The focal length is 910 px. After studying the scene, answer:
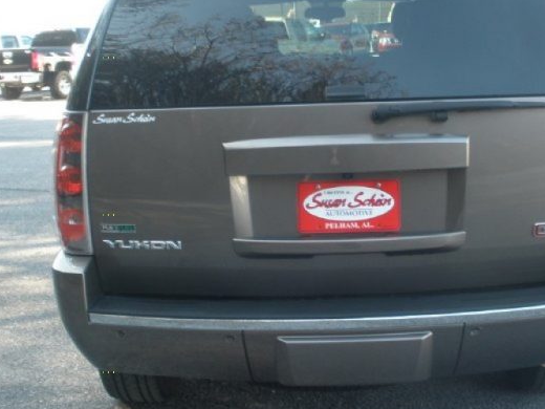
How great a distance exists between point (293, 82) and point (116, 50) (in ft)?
2.25

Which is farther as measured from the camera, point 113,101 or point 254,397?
point 254,397

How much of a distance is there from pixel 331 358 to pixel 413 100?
3.09 feet

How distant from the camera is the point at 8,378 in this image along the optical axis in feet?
14.9

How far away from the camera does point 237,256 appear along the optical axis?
10.8ft

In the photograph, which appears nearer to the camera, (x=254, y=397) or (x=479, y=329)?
(x=479, y=329)

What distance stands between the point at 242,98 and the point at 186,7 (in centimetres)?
43

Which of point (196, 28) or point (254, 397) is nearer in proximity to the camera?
point (196, 28)

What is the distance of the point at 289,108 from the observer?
3.19 meters

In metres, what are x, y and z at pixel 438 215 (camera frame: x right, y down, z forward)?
(0.60, 0.04, 3.24)

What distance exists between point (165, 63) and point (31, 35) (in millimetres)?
27659

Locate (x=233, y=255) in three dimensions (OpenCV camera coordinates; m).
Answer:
(-0.14, 0.18, 3.29)

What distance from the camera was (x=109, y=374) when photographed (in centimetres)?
390

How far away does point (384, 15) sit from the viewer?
10.9 ft

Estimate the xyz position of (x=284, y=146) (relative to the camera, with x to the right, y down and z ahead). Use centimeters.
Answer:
(4, -20, 317)

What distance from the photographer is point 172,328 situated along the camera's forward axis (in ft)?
10.6

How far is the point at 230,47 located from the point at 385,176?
731 mm

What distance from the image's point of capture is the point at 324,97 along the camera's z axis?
3194mm

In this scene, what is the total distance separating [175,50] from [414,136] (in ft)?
3.04

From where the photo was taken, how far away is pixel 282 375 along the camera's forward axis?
126 inches

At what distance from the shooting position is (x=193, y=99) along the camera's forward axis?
3269 mm
